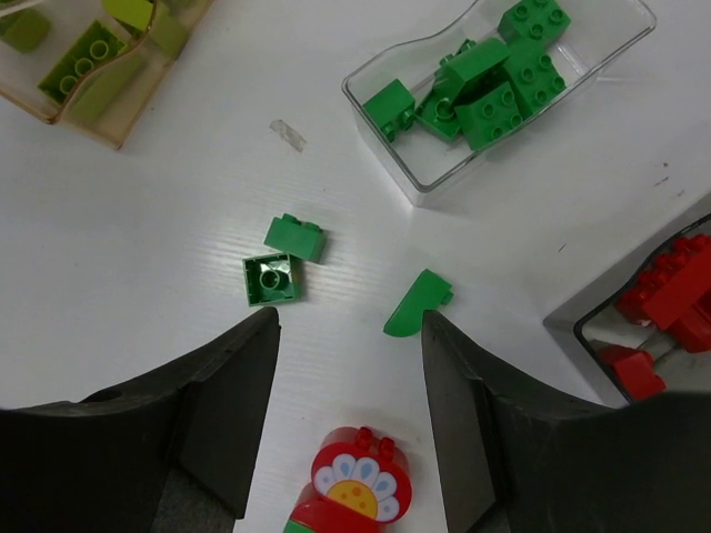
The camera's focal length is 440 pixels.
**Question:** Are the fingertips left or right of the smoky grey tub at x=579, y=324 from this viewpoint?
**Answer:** left

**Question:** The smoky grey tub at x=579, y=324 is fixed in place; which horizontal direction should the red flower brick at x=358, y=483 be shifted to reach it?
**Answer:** right

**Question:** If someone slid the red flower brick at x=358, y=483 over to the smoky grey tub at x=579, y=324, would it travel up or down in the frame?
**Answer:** up

